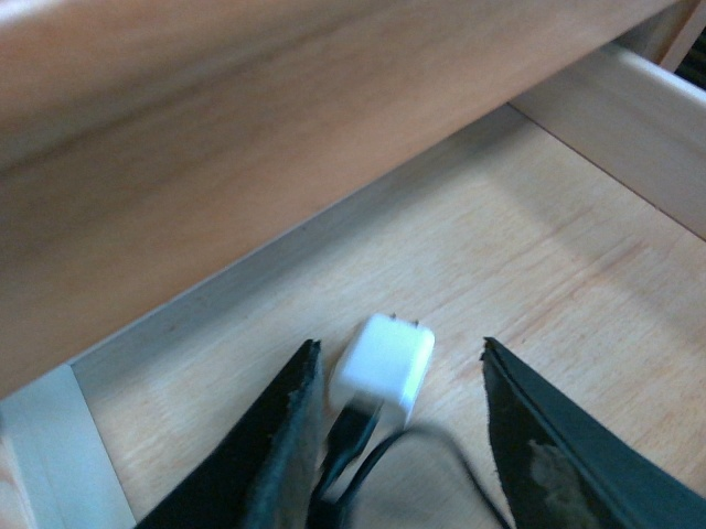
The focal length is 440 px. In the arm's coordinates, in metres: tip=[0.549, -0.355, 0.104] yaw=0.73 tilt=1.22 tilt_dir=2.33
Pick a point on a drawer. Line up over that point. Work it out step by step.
Drawer: pixel (545, 230)
Going straight down, the gripper lands at: (387, 495)
Offset right in the picture: about 0.107 m
Offset up in the picture: about 0.148 m
Picture right, in the arm's axes = (cos(yaw), sin(yaw)) = (cos(0.73), sin(0.73)) = (0.745, 0.667)
Picture up, in the arm's axes = (-sin(yaw), cos(yaw)) = (-0.667, 0.745)
Move = offset right * picture right + offset up * picture up = 0.107 * (0.745, 0.667) + 0.148 * (-0.667, 0.745) = (-0.019, 0.182) m
Target = tip + move = (0.549, -0.355) + (-0.019, 0.182) = (0.530, -0.173) m
Length of the move = sqrt((-0.019)^2 + 0.182^2) = 0.183 m
Lined up before the move (within 0.02 m)? 0.183 >= 0.02, so no
